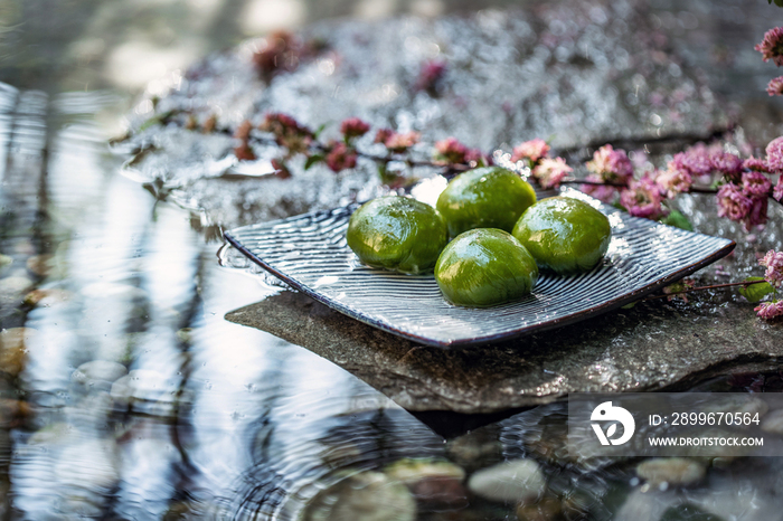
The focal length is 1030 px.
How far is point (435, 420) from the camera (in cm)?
41.4
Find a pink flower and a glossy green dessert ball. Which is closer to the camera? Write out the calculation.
Pink flower: pixel (643, 199), depth ≈ 52.3 cm
Glossy green dessert ball: pixel (486, 268), depth ≈ 42.9 cm
Depths: 42.9 < 52.3
Closer: glossy green dessert ball
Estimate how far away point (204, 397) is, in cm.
42.5
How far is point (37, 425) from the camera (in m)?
0.412
